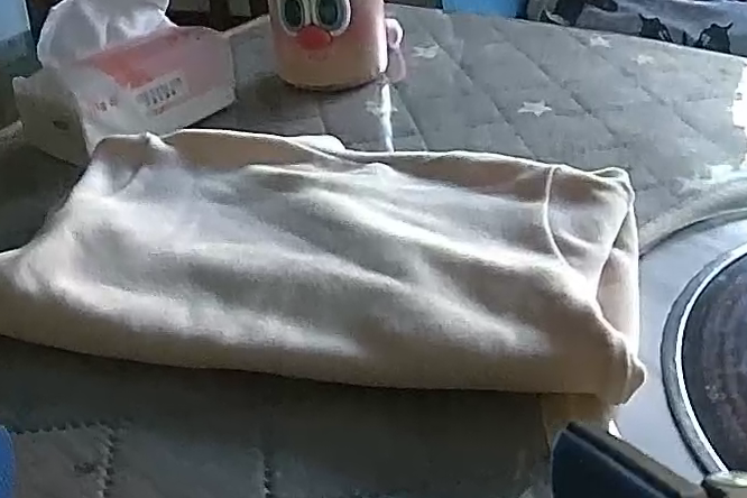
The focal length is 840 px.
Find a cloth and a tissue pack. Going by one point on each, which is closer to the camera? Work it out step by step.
Cloth: at (197, 250), depth ≈ 36.2 cm
Tissue pack: at (116, 67), depth ≈ 50.6 cm
Compare the depths: 36.2 < 50.6
Closer to the camera: cloth
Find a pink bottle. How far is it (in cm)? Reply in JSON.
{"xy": [334, 33], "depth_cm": 55.8}
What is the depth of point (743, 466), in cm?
24.3
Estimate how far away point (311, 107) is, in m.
0.559
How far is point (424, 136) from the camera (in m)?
0.496
